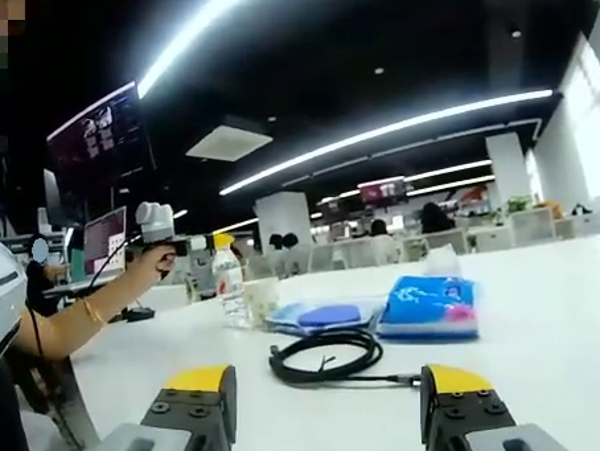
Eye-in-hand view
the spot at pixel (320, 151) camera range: 452 cm
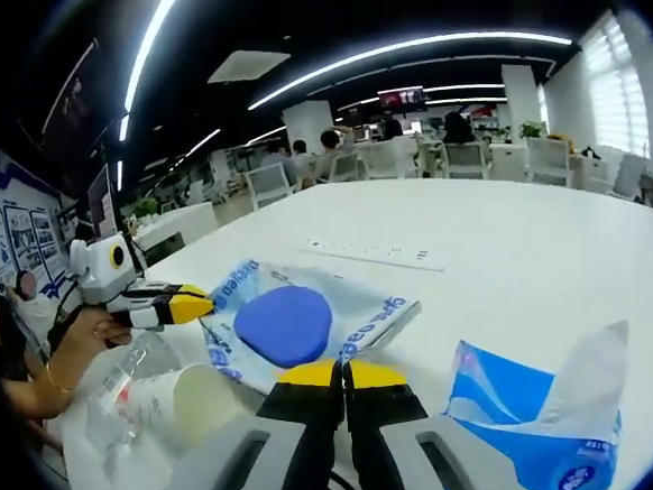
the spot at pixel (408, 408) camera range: 6 cm
